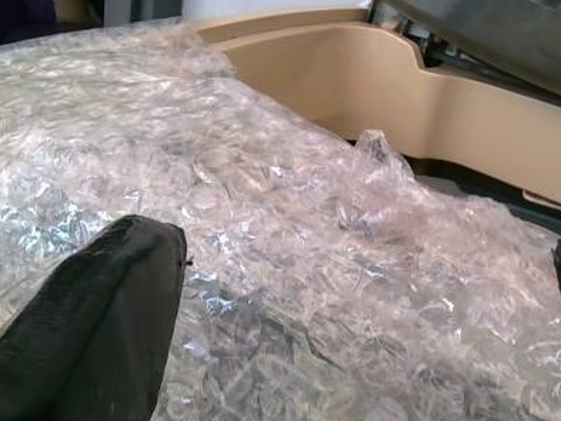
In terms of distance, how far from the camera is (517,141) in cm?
43.1

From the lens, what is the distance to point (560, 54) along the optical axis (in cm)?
38.9

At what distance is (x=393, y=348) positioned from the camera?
0.392 ft

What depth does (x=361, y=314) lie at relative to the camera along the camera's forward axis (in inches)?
4.91

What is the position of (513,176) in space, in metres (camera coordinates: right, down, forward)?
(0.184, -0.027, 0.444)

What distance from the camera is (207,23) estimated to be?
0.32 m

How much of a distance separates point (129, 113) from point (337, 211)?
7.6cm

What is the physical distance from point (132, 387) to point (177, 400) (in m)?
0.04

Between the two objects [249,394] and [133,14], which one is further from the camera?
[133,14]

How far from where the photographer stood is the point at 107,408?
0.07 meters

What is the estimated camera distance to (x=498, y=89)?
1.386ft

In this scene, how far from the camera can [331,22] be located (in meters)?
0.41

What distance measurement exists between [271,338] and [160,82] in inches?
4.74

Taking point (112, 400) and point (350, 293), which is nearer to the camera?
point (112, 400)

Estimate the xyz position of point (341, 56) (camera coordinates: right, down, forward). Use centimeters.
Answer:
(4.5, -11.4, 42.3)

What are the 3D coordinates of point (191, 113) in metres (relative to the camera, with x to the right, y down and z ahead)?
(-0.028, -0.031, 0.187)

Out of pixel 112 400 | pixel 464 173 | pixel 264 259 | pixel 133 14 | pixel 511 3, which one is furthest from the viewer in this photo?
pixel 133 14

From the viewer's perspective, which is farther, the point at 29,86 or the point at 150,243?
the point at 29,86

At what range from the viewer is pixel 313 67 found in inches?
15.68

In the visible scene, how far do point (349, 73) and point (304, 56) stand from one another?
0.195 ft

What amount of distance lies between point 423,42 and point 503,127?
0.297 feet

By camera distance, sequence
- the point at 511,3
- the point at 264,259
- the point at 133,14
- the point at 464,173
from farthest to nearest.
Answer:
the point at 133,14 > the point at 464,173 > the point at 511,3 > the point at 264,259

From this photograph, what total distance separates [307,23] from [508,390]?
1.051ft
